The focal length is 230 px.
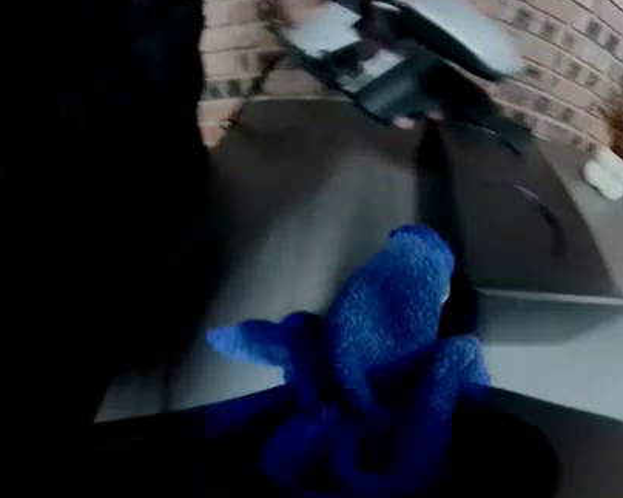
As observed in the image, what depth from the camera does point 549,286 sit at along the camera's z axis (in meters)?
0.09

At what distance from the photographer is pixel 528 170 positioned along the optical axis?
0.473ft

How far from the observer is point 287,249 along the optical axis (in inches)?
8.21

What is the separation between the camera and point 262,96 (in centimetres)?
53.7

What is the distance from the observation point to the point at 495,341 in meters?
0.13

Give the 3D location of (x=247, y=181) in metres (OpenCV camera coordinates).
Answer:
(-0.075, -0.077, 0.272)

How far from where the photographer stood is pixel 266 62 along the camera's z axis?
0.47 metres

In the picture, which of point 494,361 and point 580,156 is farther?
point 580,156

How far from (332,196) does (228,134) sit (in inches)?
8.66

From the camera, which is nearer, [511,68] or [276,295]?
[511,68]

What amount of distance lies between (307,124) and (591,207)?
1.636 ft

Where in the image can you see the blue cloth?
(381, 326)

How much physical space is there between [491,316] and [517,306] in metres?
0.02

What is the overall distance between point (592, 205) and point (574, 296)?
35.4 cm

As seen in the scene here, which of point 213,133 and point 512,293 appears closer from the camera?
point 512,293

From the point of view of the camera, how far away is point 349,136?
0.32m

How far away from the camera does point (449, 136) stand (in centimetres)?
17.6

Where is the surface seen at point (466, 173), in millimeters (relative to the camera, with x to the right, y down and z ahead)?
(112, -60, 144)
